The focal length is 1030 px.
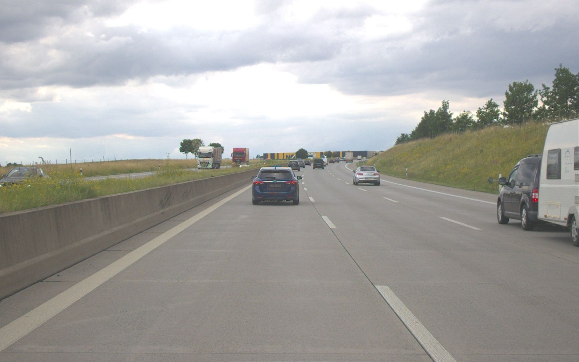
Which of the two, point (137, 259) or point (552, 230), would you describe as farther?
point (552, 230)

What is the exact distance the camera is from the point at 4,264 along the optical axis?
11.7 meters

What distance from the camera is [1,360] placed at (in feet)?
26.3

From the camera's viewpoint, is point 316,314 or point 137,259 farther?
point 137,259

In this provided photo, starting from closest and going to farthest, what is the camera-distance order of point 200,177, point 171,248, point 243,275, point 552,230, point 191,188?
point 243,275 → point 171,248 → point 552,230 → point 191,188 → point 200,177

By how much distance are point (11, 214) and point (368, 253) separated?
7.10m

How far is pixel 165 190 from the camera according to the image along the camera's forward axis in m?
27.2

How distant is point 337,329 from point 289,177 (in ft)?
90.9

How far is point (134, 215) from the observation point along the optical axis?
21.6 meters

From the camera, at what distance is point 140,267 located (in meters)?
15.2

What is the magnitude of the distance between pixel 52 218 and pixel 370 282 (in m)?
4.44

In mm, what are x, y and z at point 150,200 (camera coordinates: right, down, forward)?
(-3204, 535, 24107)

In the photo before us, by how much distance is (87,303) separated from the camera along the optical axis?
37.2 ft

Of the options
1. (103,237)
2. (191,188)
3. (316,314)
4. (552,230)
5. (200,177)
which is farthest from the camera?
(200,177)

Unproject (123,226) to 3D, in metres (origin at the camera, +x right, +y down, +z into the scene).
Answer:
(-3.19, 0.94, 20.10)

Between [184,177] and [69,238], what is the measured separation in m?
19.6

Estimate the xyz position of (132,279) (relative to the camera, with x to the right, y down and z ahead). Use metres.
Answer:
(-2.06, 1.35, 13.74)

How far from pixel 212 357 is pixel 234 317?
6.59 feet

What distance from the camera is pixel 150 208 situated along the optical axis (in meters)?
24.0

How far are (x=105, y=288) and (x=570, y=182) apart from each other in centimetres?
1114

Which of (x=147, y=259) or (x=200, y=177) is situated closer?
(x=147, y=259)

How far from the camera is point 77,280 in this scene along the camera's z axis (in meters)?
13.6

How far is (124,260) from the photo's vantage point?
53.6ft
